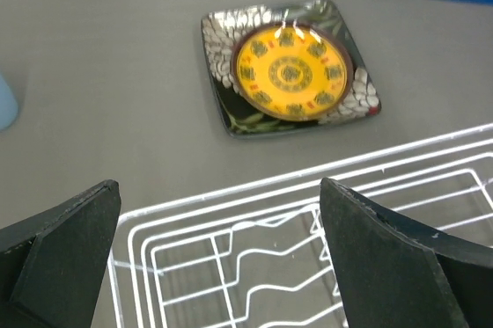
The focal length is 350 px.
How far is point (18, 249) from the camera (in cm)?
7.7
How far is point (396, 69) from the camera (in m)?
0.455
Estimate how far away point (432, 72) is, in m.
0.454
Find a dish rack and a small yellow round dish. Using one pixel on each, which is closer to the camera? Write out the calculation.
Dish rack: at (224, 270), depth ≈ 35.3 cm
Small yellow round dish: at (292, 71), depth ≈ 43.9 cm
Depths: 35.3 < 43.9
Closer: dish rack
